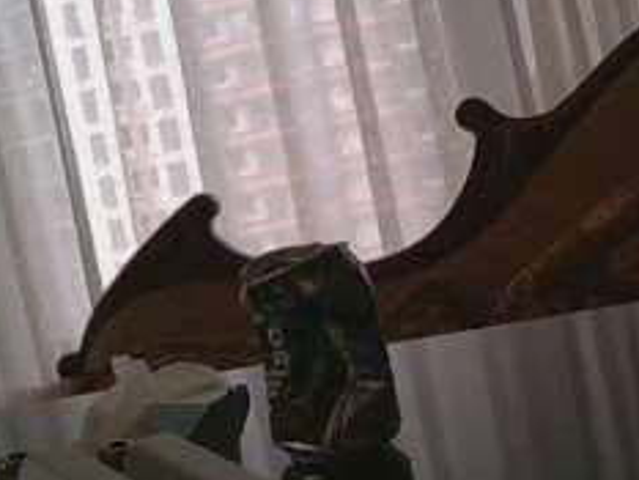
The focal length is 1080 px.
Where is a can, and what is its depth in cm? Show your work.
Pixel: (322, 349)
Endpoints: (296, 248), (344, 451)
Span in pixels = sqrt((344 - 296)**2 + (451 - 248)**2) = 209 px
Physical span ~ 9.4 cm
Distance from the camera = focal length * physical span / span in pixels = 1080 * 9.4 / 209 = 48.6 cm
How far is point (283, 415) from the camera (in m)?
0.50
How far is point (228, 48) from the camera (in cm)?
259.7
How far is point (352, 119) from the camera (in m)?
2.57
